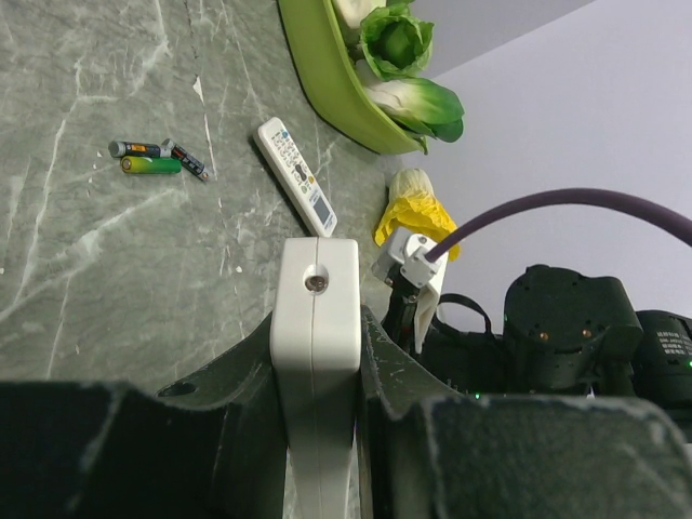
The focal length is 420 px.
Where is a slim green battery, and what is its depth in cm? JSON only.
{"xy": [133, 164], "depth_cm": 26.7}
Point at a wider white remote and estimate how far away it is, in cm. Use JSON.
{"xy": [273, 137], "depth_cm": 40.5}
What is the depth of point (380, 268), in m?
0.287
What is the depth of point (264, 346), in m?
0.104
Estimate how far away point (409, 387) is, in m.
0.082
